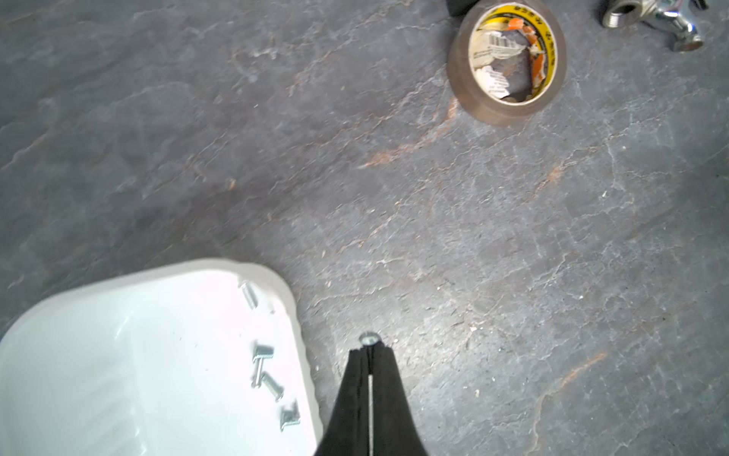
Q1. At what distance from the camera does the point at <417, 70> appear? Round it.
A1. 22 cm

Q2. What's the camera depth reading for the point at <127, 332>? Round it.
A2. 20 cm

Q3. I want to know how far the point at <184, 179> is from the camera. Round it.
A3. 21 cm

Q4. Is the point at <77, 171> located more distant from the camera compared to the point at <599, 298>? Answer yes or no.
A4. no

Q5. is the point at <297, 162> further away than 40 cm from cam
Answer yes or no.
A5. no

